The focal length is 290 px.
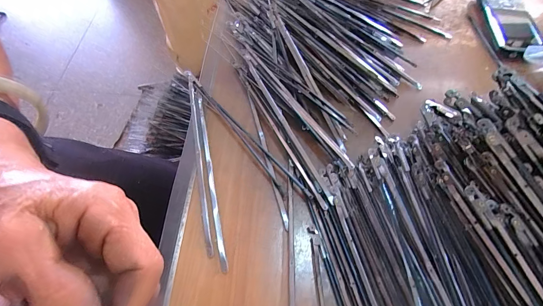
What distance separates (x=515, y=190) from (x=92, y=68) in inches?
53.81

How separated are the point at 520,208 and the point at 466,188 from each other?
29mm

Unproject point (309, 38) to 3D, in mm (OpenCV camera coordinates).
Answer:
(44, -135, 345)

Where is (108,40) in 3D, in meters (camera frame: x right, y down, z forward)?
(-0.697, -0.480, 1.243)

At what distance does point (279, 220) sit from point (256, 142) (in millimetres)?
76

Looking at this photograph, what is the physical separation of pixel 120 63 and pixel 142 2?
15.83 inches

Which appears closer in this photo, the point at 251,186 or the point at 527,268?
the point at 527,268

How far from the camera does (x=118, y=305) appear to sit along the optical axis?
0.457 feet

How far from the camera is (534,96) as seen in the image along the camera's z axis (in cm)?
19.2

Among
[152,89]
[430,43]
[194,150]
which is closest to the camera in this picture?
[194,150]

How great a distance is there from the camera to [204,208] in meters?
0.24

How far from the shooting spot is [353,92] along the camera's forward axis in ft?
1.02

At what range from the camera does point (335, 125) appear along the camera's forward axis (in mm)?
284

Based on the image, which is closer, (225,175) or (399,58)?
(225,175)

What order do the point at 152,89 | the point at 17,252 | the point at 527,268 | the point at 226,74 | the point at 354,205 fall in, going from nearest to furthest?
1. the point at 17,252
2. the point at 527,268
3. the point at 354,205
4. the point at 226,74
5. the point at 152,89

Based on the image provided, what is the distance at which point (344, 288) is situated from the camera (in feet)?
0.72

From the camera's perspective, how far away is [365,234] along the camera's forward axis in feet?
0.76

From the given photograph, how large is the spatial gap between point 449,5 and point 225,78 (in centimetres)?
33.3

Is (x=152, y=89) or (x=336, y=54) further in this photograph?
(x=152, y=89)

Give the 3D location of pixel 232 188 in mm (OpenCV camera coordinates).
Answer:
(-35, 32, 259)

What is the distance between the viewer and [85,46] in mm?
1229

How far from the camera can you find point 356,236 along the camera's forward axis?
23.1 cm

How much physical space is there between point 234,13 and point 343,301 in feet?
1.10
